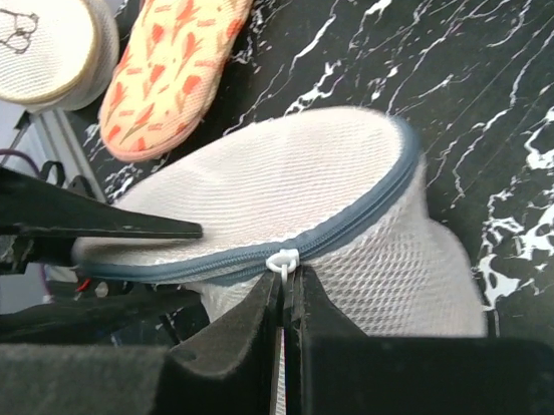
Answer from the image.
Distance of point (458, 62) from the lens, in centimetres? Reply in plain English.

From the viewpoint of this photo, point (458, 62) is 31 centimetres away.

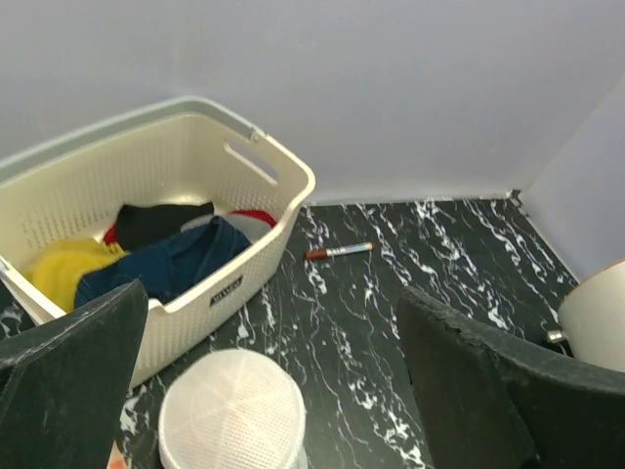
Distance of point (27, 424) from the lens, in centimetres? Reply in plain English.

From the viewpoint of this photo, point (27, 424) is 7 centimetres away.

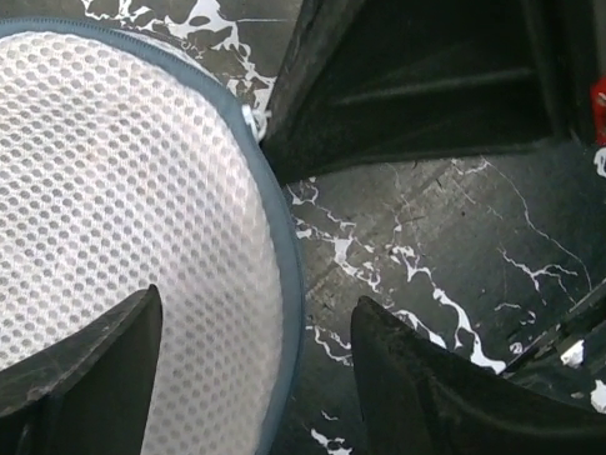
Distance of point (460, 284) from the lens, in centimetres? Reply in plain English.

From the viewpoint of this photo, point (460, 284) is 29 centimetres away.

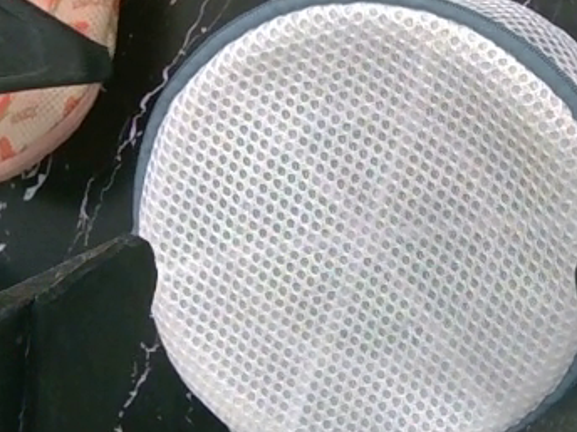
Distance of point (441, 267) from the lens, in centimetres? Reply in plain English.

From the viewpoint of this photo, point (441, 267) is 22 centimetres away.

